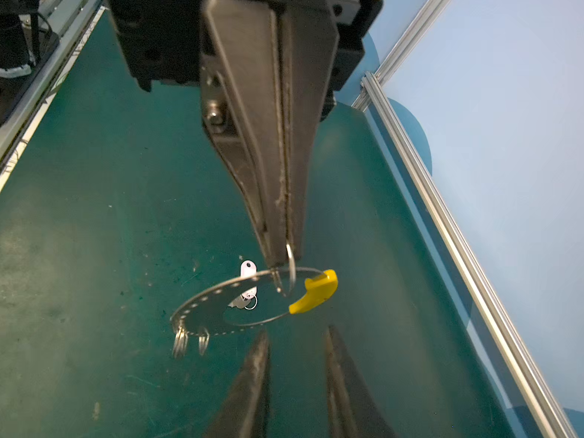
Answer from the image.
(1) Along the approach direction, how far must the gripper still advance to reach the yellow cap @ <326, 279>?
Solution: 1.7 centimeters
(2) Which direction, left or right, aligns the end effector with the yellow cap @ <326, 279>?
Options: right | left
Solution: right
(3) As seen by the hand camera, should the hand move up or down to line up on the yellow cap @ <326, 279>?
Options: up | down
Solution: up
